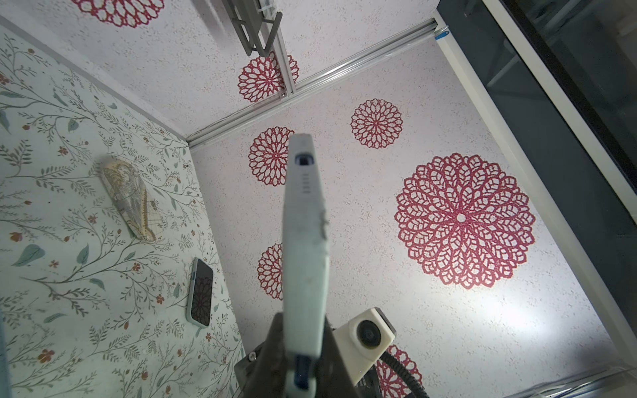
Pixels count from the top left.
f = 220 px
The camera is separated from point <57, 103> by 37.8 cm.
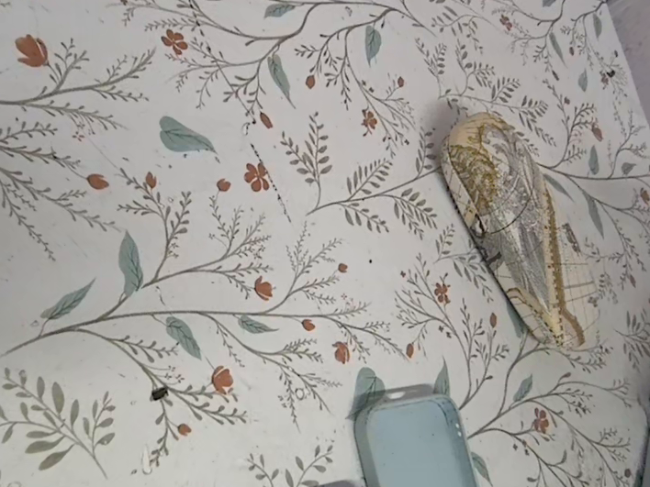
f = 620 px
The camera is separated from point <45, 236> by 24.9 cm.
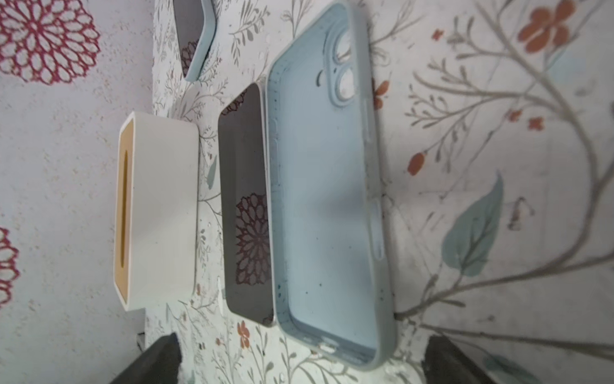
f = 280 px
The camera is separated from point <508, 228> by 8.4 cm.
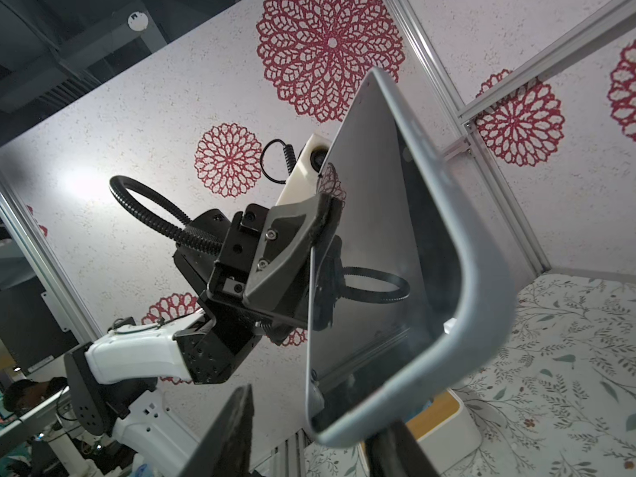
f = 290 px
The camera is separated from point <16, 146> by 64.9 cm.
